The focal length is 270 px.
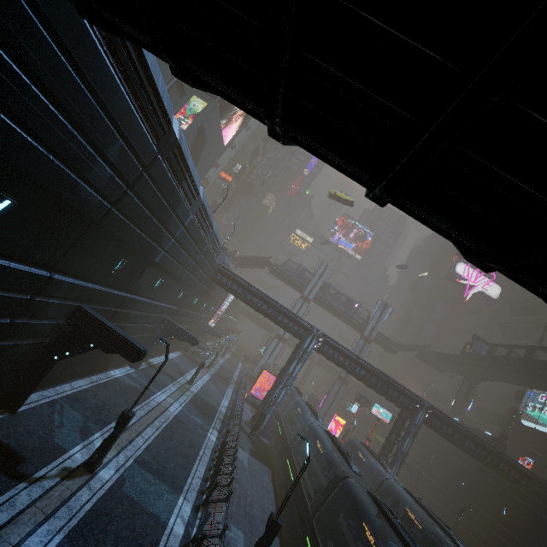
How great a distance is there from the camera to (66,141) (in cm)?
741

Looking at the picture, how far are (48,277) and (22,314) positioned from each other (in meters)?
1.55

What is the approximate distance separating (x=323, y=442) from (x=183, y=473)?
11661 millimetres

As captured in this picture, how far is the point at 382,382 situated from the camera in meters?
29.3

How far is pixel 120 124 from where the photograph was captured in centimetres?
857

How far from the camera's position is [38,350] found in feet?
37.8

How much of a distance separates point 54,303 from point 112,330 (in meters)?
2.38

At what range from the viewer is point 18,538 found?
24.9 feet

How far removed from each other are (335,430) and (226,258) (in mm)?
48938

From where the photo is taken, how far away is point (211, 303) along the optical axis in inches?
1580

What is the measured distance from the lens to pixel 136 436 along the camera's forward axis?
15.1 meters

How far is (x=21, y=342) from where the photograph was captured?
10.4m

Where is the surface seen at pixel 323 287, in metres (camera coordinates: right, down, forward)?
(11.11, 3.13, 60.78)

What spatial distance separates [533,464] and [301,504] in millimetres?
43453

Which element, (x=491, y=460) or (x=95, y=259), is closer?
(x=95, y=259)

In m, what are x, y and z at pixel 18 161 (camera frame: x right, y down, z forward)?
(-6.22, -2.74, 6.66)

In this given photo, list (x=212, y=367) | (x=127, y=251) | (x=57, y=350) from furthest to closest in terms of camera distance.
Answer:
(x=212, y=367) > (x=127, y=251) > (x=57, y=350)

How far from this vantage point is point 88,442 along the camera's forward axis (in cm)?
1245

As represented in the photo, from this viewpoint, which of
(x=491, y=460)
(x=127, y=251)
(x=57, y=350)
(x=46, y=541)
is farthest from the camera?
(x=491, y=460)

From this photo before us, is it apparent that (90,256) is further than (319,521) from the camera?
No

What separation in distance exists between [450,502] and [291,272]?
4051cm

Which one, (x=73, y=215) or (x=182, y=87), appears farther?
(x=182, y=87)

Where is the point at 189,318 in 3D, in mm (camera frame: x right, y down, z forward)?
(-9927, 5291, 32250)
